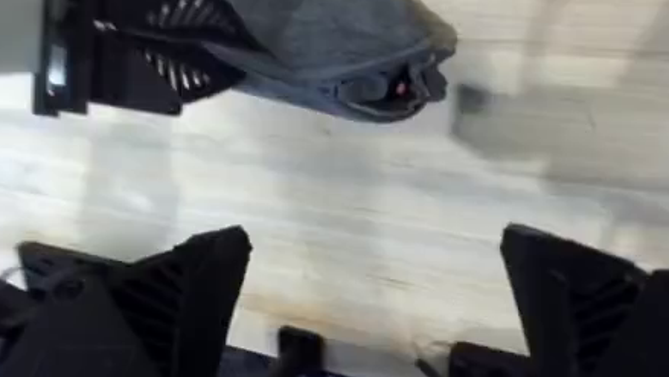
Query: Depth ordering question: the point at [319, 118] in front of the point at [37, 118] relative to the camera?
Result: Yep
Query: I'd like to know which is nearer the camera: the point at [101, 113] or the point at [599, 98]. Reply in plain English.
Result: That would be the point at [599, 98].
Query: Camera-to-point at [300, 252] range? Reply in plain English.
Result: Around 20.1 inches.
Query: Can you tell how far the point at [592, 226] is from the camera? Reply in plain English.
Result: Roughly 15.6 inches from the viewpoint.
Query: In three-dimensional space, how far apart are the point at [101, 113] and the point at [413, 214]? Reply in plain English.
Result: Around 12.4 inches.
